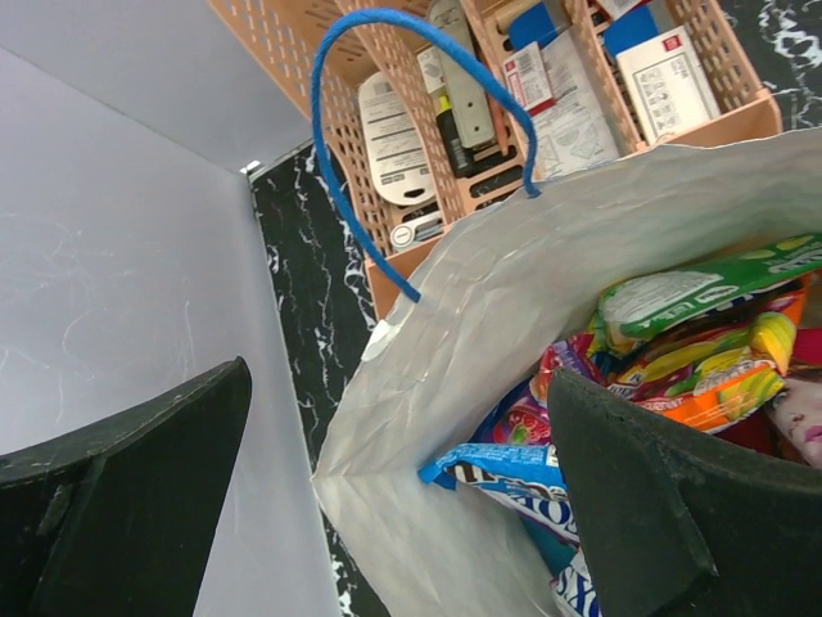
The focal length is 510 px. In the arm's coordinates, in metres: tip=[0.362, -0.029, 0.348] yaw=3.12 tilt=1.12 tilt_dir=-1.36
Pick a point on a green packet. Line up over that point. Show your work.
Green packet: pixel (640, 307)
Going straight down, the gripper lands at: (560, 401)
Gap right in the picture ≈ 0.069 m
Gap up in the picture ≈ 0.050 m
Picture right, in the arm's axes = (cos(yaw), sin(yaw)) = (cos(3.12), sin(3.12)) = (-1.000, 0.022)
Picture up, in the arm's axes = (-sin(yaw), cos(yaw)) = (-0.022, -1.000)
Move = gap right * picture right + gap up * picture up = 0.069 * (-1.000, 0.022) + 0.050 * (-0.022, -1.000) = (-0.070, -0.048) m
Target = tip + move = (0.362, -0.029) + (-0.070, -0.048) = (0.292, -0.077) m
Distance to move = sqrt((-0.070)^2 + (-0.048)^2) = 0.085 m
Lined up already (within 0.02 m)? 0.085 >= 0.02, so no
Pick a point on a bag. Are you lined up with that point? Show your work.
Bag: pixel (511, 282)
Going straight down, the gripper lands at: (560, 401)
Gap right in the picture ≈ 0.003 m
Gap up in the picture ≈ 0.064 m
Picture right, in the arm's axes = (cos(yaw), sin(yaw)) = (cos(3.12), sin(3.12)) = (-1.000, 0.022)
Picture up, in the arm's axes = (-sin(yaw), cos(yaw)) = (-0.022, -1.000)
Move = gap right * picture right + gap up * picture up = 0.003 * (-1.000, 0.022) + 0.064 * (-0.022, -1.000) = (-0.004, -0.064) m
Target = tip + move = (0.362, -0.029) + (-0.004, -0.064) = (0.358, -0.093) m
Distance to move = sqrt((-0.004)^2 + (-0.064)^2) = 0.064 m
Lined up (within 0.02 m)? 0.064 >= 0.02, so no
